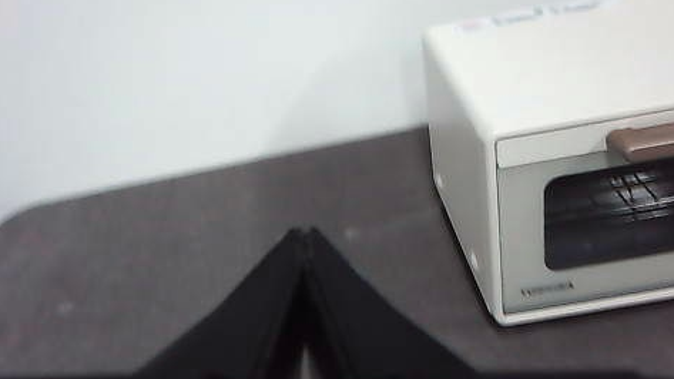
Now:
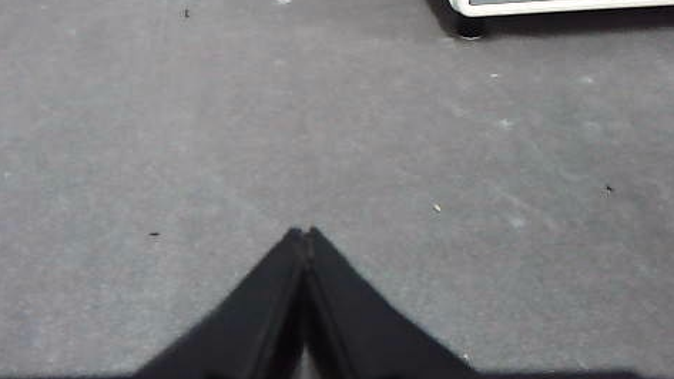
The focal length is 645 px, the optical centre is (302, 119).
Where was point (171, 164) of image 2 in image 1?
out of view
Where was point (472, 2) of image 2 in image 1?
[506, 311]
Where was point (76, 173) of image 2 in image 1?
out of view
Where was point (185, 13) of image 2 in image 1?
hidden
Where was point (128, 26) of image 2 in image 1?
hidden
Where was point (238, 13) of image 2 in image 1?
hidden
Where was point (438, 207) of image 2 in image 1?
out of view
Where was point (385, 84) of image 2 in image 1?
out of view
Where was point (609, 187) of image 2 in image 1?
out of view
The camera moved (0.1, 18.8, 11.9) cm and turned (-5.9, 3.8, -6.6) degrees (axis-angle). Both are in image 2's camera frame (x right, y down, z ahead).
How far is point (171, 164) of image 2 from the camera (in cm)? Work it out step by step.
In image 1: out of view, so can't triangulate
Estimated depth ≈ 34.0 cm
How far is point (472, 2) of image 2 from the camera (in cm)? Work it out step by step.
In image 1: (506, 311)
Lens distortion: small
Without the rotation = (506, 311) rotated by (5.9, -3.8, 6.6) degrees = (437, 257)
Shift in y = 257 - 2 = 255 px
Pixels from centre = 257 - 119 = 138 px
Depth = (focal length · move down - pixels from centre · move ahead) / shift = (645 · 18.8 - 138 · 11.9) / 255 = (12126 - 1642.2) / 255 = 10483.8 / 255 = 41.1 cm
